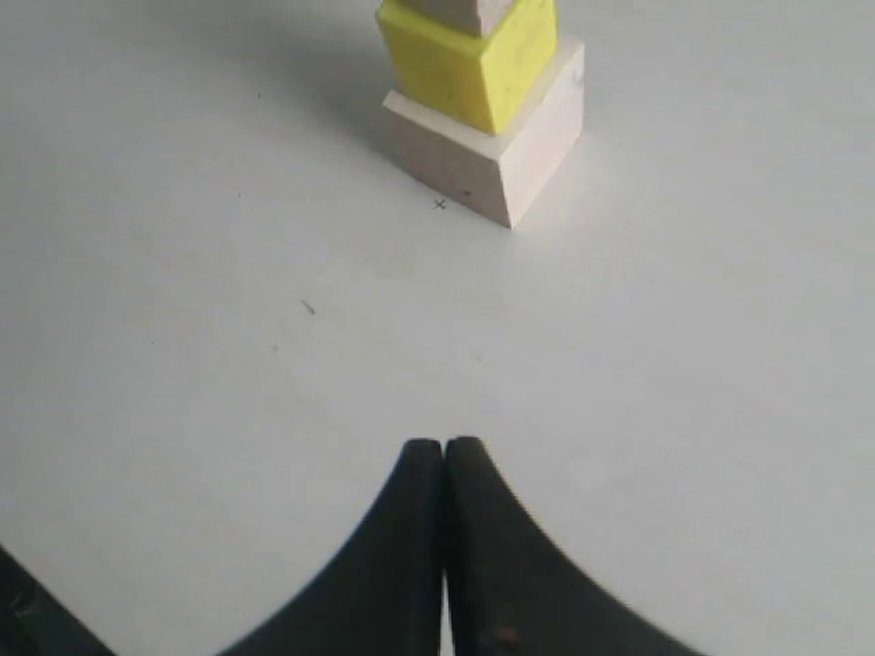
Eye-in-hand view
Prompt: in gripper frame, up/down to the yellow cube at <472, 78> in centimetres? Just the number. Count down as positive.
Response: -6.2

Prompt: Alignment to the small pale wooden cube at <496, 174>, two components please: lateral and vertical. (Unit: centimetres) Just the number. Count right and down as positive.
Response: (+3.5, -1.2)

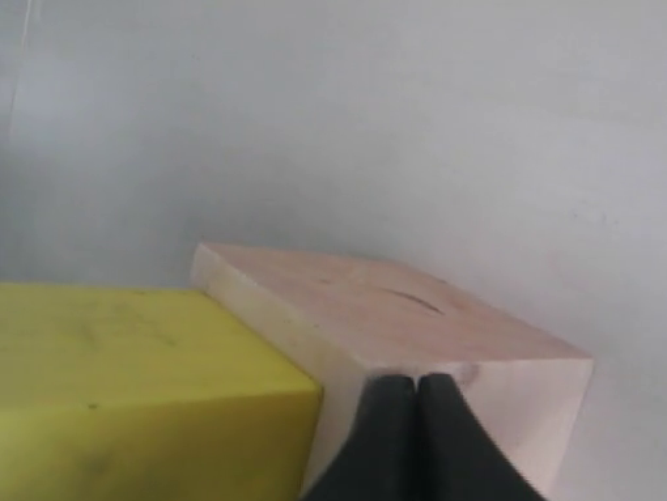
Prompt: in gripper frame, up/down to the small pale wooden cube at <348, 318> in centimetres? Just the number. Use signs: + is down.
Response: -0.9

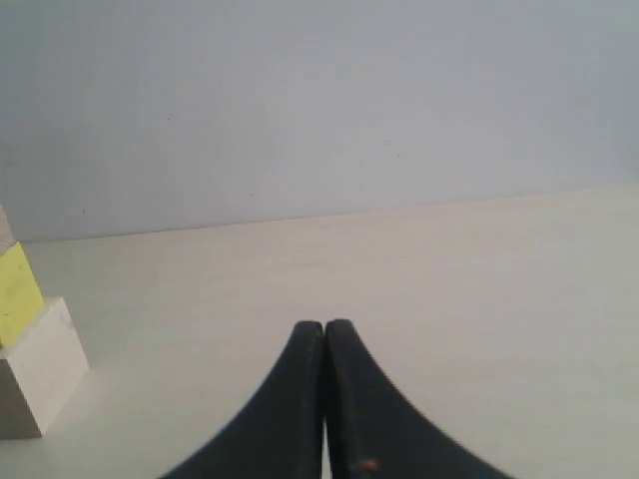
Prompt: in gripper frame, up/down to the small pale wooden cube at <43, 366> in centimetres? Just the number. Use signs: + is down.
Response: +17.4

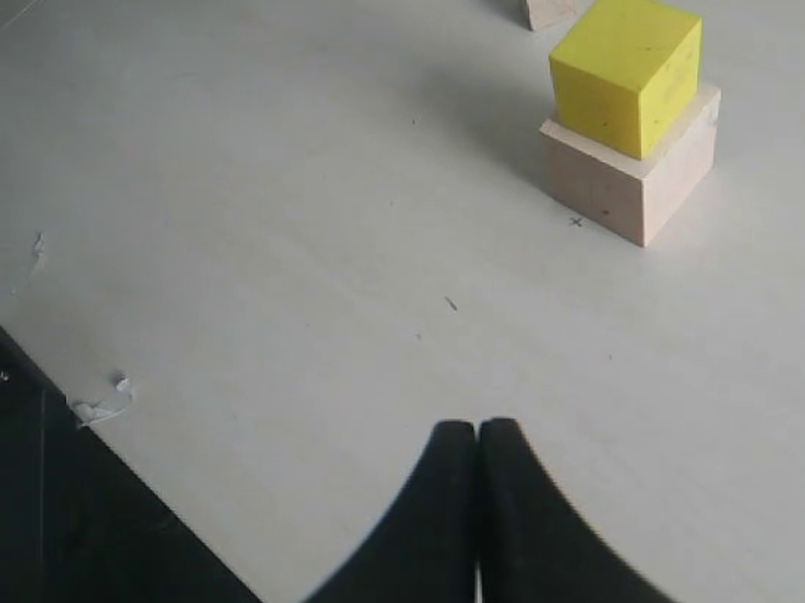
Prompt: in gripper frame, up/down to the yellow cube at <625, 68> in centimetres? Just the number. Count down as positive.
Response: -4.0

